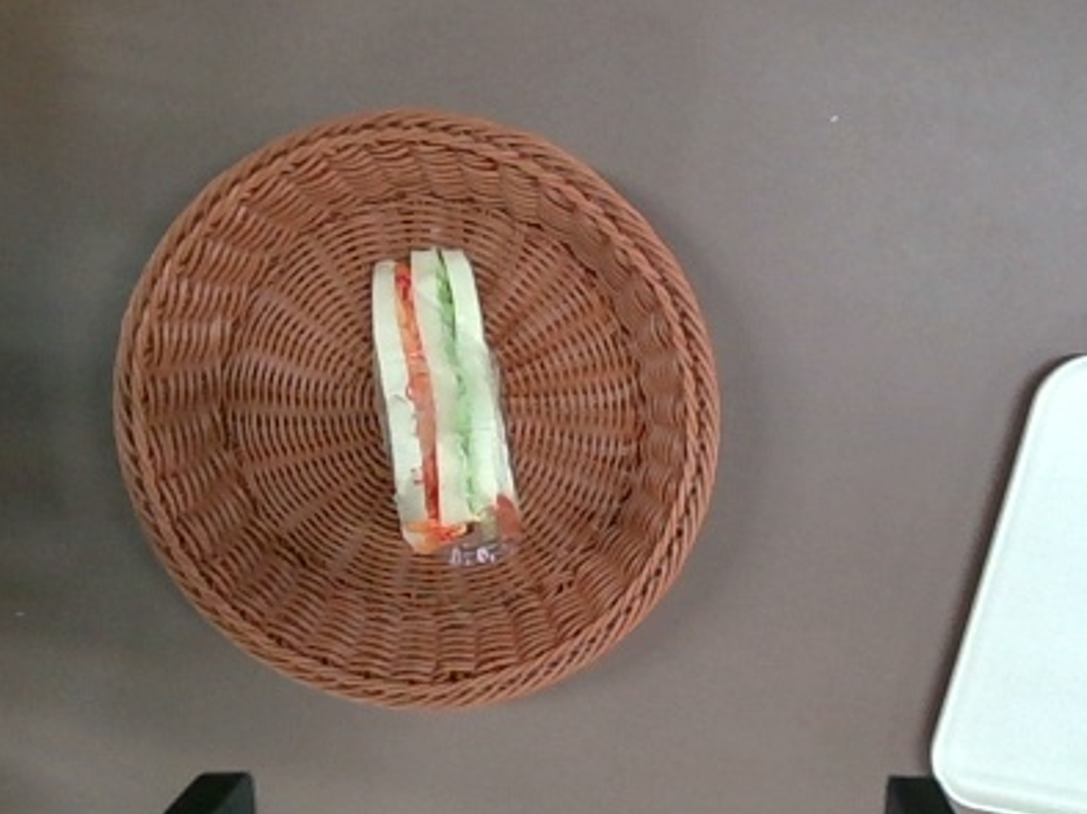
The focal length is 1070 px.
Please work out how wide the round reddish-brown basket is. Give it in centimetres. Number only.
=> 29.4
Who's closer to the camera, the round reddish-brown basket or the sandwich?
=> sandwich
